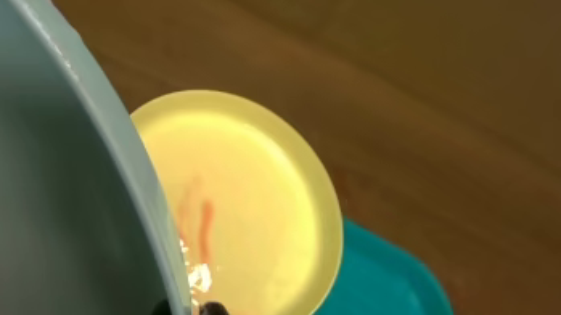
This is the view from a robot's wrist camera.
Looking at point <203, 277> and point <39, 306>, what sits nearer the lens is point <39, 306>.
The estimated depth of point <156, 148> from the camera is 37.7 centimeters.
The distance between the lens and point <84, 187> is 9.4 centimeters.
